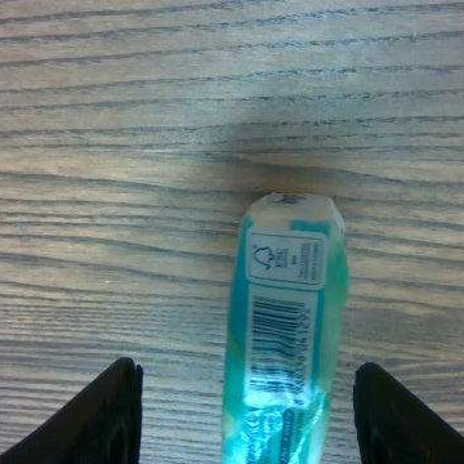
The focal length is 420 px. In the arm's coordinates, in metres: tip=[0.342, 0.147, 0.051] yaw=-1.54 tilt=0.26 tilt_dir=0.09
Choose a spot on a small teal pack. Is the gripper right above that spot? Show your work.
Small teal pack: pixel (290, 290)
Spot straight below the gripper: (258, 377)
Error right in the picture ≈ 0.007 m
Error up in the picture ≈ 0.022 m
Picture right, in the arm's axes = (cos(yaw), sin(yaw)) = (cos(-1.54), sin(-1.54)) = (0.031, -1.000)
Picture up, in the arm's axes = (-sin(yaw), cos(yaw)) = (1.000, 0.031)
Move = error right × picture right + error up × picture up = 0.007 × (0.031, -1.000) + 0.022 × (1.000, 0.031) = (0.022, -0.006) m
New position = tip + move = (0.342, 0.147) + (0.022, -0.006) = (0.364, 0.141) m
Distance to move = √(0.022² + (-0.006)²) = 0.023 m
Lined up (within 0.02 m)? 0.023 ≥ 0.02, so no
